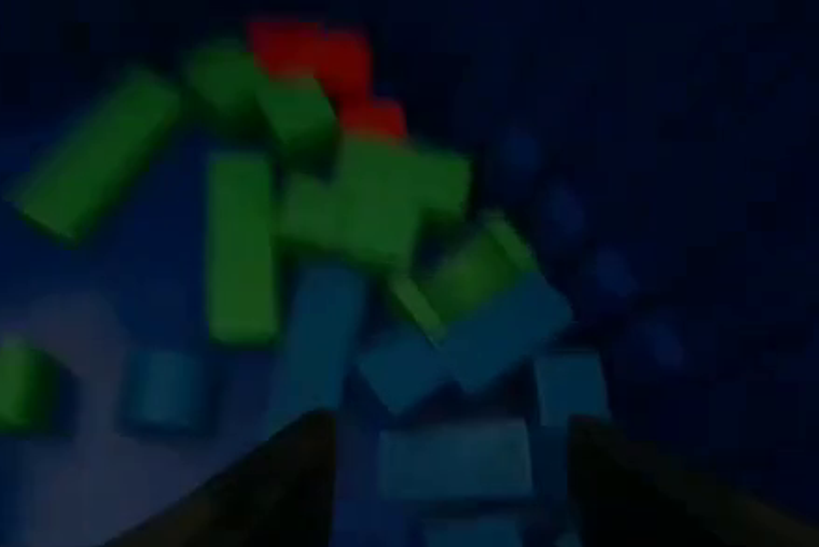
> With y growing downward, would a filter keeping objects whose y is greater than the y of the long green brick seen at (79, 182) keep the long blue block seen at (493, 338)?
yes
> If the photo were read like a map with north at the top, which of the small blue block seen at (568, 374) or the long green brick seen at (79, 182) would be further north?
the long green brick
> In a list sorted by increasing x-coordinate, would an object exactly at the image centre come before or after the small blue block seen at (568, 374)?
before
> From the middle of the image, which direction, right or left, should a sideways sweep go so that it meets the small blue block seen at (568, 374) on its way to the border?
right
